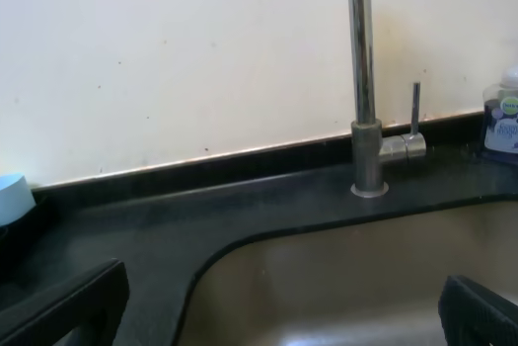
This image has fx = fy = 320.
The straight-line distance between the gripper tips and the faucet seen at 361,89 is 0.33 metres.
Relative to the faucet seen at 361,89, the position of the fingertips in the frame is lower.
